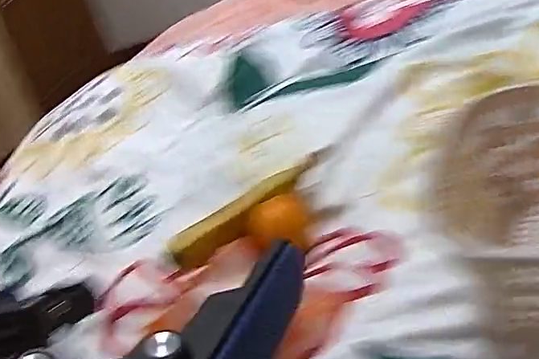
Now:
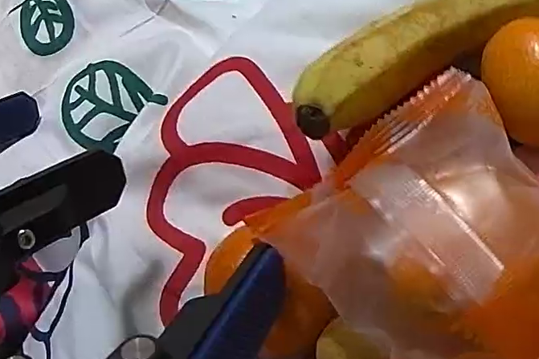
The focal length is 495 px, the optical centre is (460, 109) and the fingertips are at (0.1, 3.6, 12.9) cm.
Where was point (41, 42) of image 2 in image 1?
[15, 279]
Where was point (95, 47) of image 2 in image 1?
[51, 278]
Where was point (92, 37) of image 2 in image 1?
[47, 275]
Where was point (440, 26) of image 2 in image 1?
[226, 217]
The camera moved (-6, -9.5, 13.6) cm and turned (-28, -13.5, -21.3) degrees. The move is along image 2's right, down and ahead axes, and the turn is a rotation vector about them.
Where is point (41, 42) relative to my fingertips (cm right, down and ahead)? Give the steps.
Same point in image 1: (15, 279)
Lens distortion: too large to triangulate
Estimated depth ~ 17.6 cm
Right of the camera ~ -20.6 cm
Down from the camera ~ -3.3 cm
Offset = (right, down, depth) - fingertips = (-20.6, -3.3, 17.6) - (0.1, 3.6, 12.9) = (-20.7, -6.9, 4.7) cm
Between the fingers? no
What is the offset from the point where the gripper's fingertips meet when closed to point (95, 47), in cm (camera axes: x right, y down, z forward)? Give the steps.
Same point in image 1: (51, 278)
Lens distortion: too large to triangulate
Estimated depth ~ 18.9 cm
Right of the camera ~ -17.5 cm
Down from the camera ~ -3.0 cm
Offset = (right, down, depth) - fingertips = (-17.5, -3.0, 18.9) - (0.1, 3.6, 12.9) = (-17.6, -6.6, 6.0) cm
Between the fingers? no
